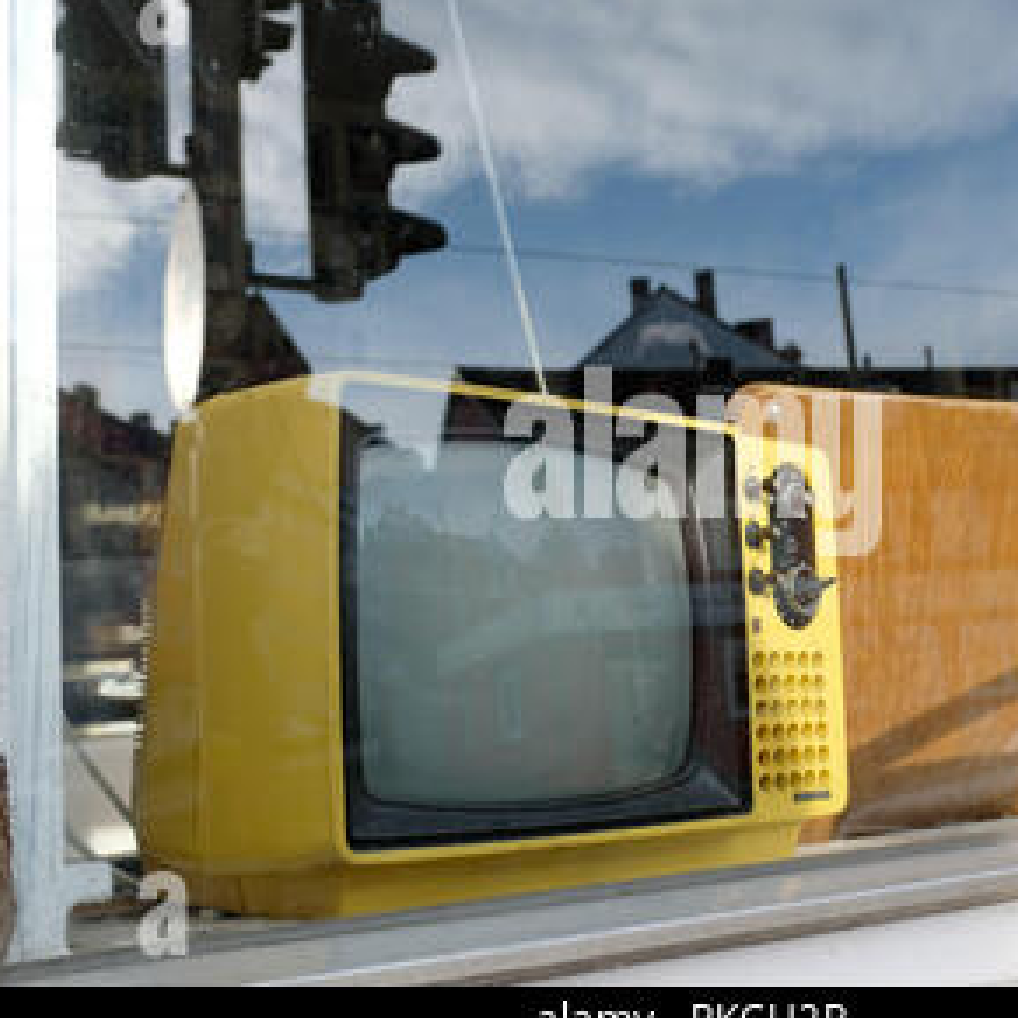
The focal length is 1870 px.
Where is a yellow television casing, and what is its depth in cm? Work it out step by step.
Pixel: (292, 683)
Edge pixels: (152, 648), (844, 746)
Span in the image = √((844 − 152)² + (746 − 648)²) = 699 px
Physical span ≈ 42.0 cm
Depth = focal length × physical span / span in the image = 1870 × 42.0 / 699 = 112.4 cm
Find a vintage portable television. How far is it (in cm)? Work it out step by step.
Pixel: (481, 648)
Edge pixels: (152, 669), (837, 627)
Span in the image = √((837 − 152)² + (669 − 627)²) = 686 px
Physical span ≈ 44.3 cm
Depth = focal length × physical span / span in the image = 1870 × 44.3 / 686 = 120.8 cm
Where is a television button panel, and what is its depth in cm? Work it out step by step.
Pixel: (792, 725)
Edge pixels: (785, 652), (799, 799)
Span in the image = √((799 − 785)² + (799 − 652)²) = 148 px
Physical span ≈ 9.9 cm
Depth = focal length × physical span / span in the image = 1870 × 9.9 / 148 = 125.1 cm
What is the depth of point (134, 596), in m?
1.21
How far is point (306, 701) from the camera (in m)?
1.09
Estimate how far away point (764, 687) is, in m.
1.25
